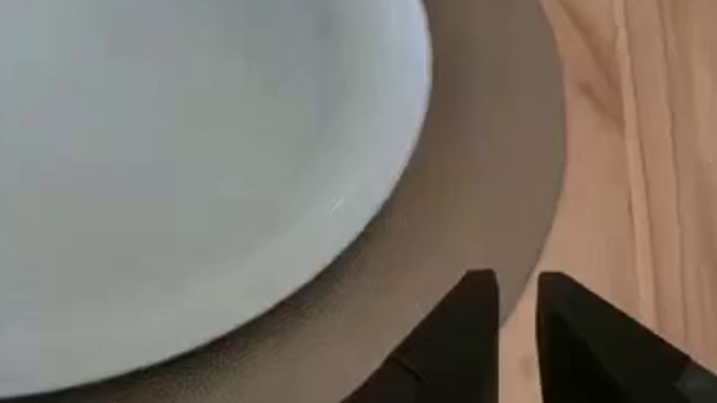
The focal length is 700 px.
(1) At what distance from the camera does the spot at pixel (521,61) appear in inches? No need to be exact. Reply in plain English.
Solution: Approximately 12 in.
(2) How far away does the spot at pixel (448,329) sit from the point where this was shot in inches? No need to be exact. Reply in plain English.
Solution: 3 in from the camera.
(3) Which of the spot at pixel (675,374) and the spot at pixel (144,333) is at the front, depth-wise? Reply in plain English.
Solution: the spot at pixel (675,374)
